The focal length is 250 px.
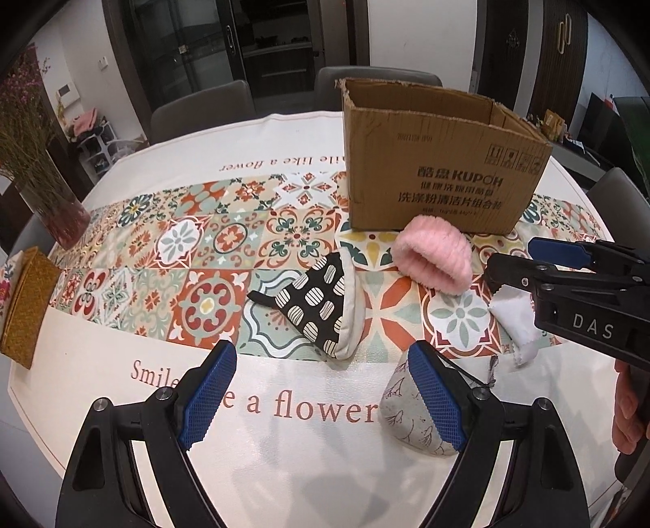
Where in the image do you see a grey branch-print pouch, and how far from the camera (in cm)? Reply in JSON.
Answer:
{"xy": [400, 410], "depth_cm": 16.5}

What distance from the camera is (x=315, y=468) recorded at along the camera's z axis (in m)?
0.165

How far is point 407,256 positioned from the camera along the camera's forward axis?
0.233 metres

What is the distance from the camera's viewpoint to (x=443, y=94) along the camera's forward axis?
0.245 metres

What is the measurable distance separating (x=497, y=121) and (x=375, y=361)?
1.203 feet

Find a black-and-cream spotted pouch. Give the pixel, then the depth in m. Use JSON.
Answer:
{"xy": [325, 305], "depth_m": 0.209}

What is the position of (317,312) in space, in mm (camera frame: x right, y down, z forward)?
(-4, 31, 213)

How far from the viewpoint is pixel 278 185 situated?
0.367m

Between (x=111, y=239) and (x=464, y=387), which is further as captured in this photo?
(x=111, y=239)

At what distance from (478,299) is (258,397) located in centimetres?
24.6

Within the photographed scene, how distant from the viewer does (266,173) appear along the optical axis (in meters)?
0.390

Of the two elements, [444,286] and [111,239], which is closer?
[444,286]

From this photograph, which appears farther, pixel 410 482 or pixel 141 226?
pixel 141 226

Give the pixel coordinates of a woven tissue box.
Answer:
(27, 305)

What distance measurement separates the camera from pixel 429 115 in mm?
164

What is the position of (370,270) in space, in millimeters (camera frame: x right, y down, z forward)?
(52, -7, 268)

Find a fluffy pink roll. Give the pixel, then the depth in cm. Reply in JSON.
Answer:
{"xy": [437, 260], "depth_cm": 21.1}

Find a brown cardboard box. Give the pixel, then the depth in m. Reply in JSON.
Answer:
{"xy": [443, 163], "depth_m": 0.202}

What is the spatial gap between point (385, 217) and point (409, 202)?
34 mm

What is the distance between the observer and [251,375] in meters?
0.215

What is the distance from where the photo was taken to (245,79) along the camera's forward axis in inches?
43.86

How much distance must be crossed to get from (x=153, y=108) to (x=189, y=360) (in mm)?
1954
